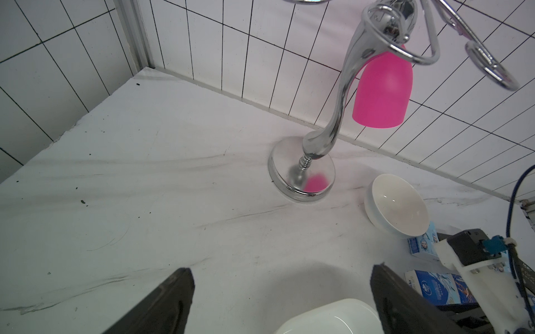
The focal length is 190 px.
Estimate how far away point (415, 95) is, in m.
0.42
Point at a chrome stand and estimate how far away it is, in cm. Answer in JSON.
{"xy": [302, 173], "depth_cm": 37.9}
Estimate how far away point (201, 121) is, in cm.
40.7
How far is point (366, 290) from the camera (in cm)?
31.2
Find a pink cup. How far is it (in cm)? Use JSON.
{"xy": [381, 93], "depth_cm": 27.0}
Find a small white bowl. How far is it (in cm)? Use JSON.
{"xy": [396, 208], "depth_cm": 39.1}
